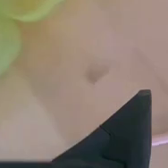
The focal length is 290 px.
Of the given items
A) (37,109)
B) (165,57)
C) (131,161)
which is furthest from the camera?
(37,109)

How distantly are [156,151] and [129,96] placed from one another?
46 millimetres

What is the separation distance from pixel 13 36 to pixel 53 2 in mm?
43

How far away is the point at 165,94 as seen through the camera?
0.678 ft

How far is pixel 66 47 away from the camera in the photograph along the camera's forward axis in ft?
0.813

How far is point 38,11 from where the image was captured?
10.03 inches

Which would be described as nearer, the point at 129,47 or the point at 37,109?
the point at 129,47

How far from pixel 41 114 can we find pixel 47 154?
33mm

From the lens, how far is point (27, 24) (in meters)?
0.267

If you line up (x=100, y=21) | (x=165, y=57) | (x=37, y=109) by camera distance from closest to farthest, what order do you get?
(x=165, y=57) → (x=100, y=21) → (x=37, y=109)

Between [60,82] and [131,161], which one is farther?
[60,82]

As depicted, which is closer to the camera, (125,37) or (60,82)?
(125,37)

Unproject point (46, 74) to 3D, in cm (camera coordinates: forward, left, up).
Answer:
(25.7, 3.0, 0.8)

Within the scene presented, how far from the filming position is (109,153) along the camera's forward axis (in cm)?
6.3

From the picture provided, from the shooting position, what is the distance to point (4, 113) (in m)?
0.278

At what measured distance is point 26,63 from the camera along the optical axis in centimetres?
26.7

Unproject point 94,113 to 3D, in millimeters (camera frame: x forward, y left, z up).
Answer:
(235, -9, -23)

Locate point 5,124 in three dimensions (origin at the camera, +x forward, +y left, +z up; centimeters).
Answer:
(27.7, 6.5, -3.5)

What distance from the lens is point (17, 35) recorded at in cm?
26.3

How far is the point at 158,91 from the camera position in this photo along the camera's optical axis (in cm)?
20.9

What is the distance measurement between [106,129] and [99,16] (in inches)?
6.78

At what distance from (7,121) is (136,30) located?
0.457 ft

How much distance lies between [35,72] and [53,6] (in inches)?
2.30
